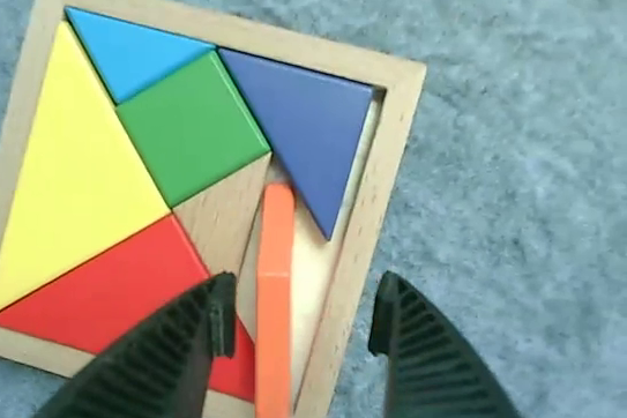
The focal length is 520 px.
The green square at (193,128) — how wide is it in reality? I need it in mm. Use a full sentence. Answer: The green square at (193,128) has a width of 36 mm.
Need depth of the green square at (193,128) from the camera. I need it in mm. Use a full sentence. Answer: The green square at (193,128) appears at a camera distance of 160 mm.
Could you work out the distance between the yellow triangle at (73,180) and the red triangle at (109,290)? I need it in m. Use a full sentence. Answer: The red triangle at (109,290) lies at a distance from the yellow triangle at (73,180) of about 0.036 m.
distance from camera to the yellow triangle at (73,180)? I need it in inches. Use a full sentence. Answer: The distance between the lens and the yellow triangle at (73,180) is 6.5 in.
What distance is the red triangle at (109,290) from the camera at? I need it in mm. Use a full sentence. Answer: In this image, the depth of the red triangle at (109,290) is roughly 163 mm.
